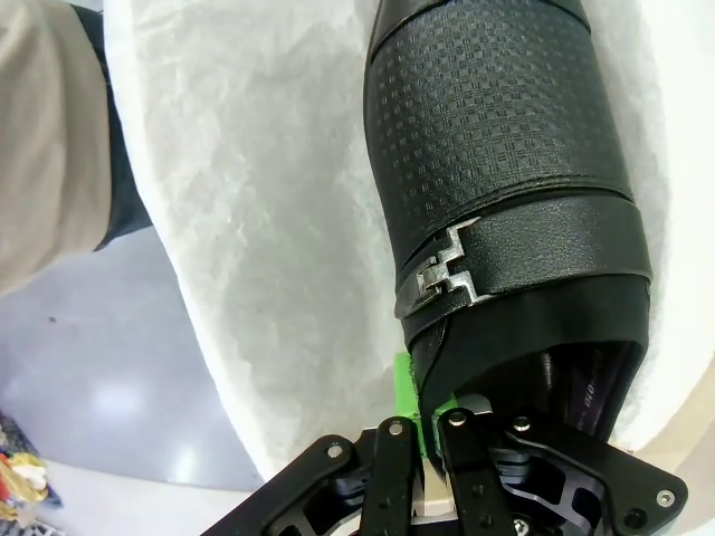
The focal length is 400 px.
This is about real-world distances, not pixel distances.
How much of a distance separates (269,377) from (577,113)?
18.1cm

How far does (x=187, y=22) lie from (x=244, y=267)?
0.377 ft

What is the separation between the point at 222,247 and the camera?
0.574ft

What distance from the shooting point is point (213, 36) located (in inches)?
5.50

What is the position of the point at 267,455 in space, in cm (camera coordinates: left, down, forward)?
(5.7, 9.7, 21.5)

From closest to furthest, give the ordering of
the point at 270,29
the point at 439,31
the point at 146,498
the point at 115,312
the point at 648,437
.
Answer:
1. the point at 439,31
2. the point at 270,29
3. the point at 648,437
4. the point at 115,312
5. the point at 146,498

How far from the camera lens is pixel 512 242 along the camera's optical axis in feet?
0.339

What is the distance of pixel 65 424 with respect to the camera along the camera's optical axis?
1.784 m

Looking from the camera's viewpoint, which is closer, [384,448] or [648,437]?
[384,448]

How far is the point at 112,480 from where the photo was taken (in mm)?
1917

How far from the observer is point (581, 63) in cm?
10.3

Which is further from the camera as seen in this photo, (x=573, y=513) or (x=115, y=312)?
(x=115, y=312)

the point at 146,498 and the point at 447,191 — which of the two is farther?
the point at 146,498

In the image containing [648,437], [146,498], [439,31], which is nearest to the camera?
[439,31]

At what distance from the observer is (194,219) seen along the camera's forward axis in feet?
0.545

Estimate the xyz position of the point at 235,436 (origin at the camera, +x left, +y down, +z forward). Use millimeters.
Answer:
(560, 639, 1598)

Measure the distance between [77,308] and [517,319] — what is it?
183.6cm

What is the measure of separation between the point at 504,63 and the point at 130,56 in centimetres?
14.6

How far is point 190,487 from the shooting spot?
5.936 ft

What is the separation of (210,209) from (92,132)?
0.261 m

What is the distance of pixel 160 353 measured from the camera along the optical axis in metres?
1.462

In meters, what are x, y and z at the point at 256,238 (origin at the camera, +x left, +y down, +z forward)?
(0.050, -0.023, 0.180)

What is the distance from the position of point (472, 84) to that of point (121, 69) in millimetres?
142
